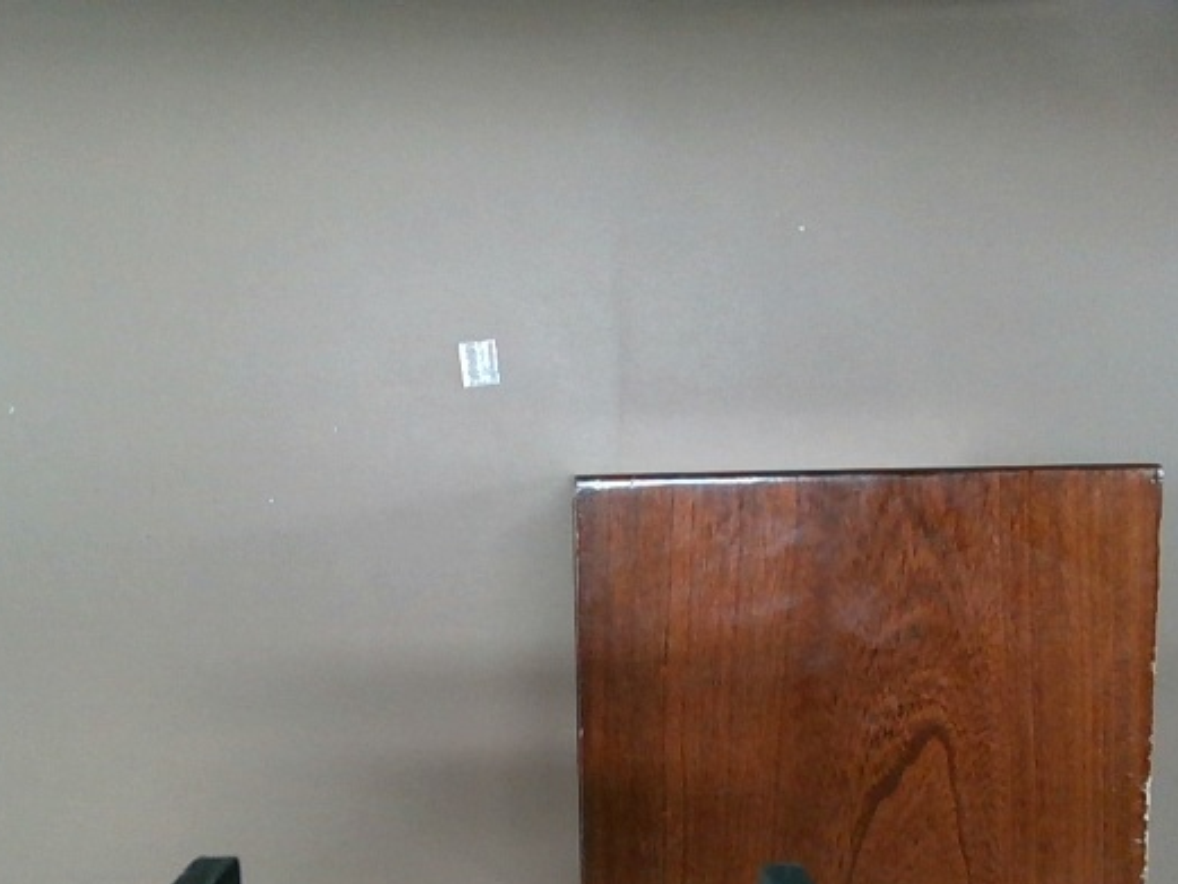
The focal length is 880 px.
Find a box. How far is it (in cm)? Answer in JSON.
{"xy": [867, 749], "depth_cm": 38.8}
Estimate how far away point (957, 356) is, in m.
0.579
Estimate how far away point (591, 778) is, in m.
0.388
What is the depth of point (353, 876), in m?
0.608
